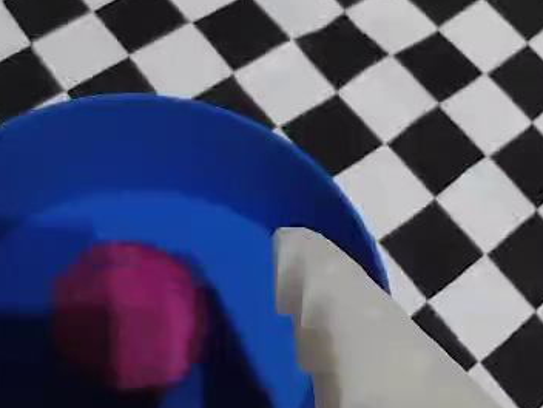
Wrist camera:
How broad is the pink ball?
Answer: 34mm, roughly.
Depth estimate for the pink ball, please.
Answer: The pink ball sits about 180mm away.
